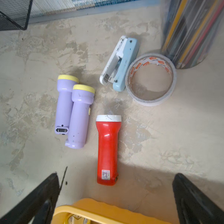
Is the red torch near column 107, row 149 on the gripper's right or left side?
Left
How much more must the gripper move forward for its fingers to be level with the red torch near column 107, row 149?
Approximately 4.4in
